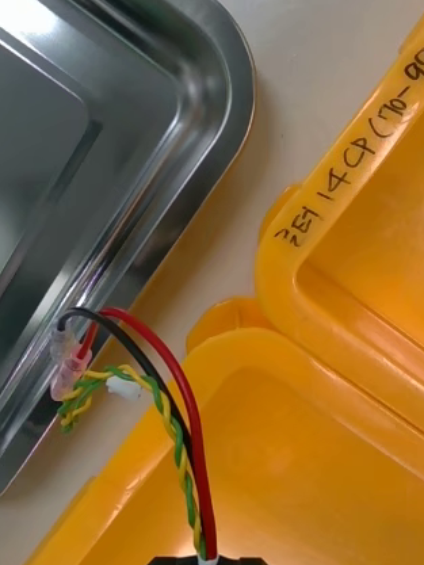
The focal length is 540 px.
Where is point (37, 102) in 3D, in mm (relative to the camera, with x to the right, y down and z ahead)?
(-73, -75, 227)

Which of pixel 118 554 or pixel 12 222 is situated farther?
pixel 118 554

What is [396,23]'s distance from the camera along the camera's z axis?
0.220 meters

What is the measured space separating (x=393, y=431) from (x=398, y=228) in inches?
3.69

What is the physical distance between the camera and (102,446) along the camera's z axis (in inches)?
10.58

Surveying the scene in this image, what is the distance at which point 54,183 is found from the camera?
0.773ft

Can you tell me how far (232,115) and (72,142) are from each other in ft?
0.243

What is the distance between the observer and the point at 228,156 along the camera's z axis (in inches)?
8.03

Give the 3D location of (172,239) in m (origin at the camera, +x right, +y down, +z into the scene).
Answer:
(-0.015, -0.017, 0.212)

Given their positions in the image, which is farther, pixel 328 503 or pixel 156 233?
pixel 328 503

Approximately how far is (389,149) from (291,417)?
146 mm

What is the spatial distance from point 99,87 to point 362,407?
16.5 cm

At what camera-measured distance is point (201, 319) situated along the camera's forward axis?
0.248 metres

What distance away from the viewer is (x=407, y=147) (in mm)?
232

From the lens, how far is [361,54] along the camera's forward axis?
223 millimetres

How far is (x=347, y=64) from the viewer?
224 millimetres

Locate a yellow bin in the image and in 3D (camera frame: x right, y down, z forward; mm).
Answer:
(412, 450), at (74, 62, 195)

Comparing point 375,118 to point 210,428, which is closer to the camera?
point 375,118
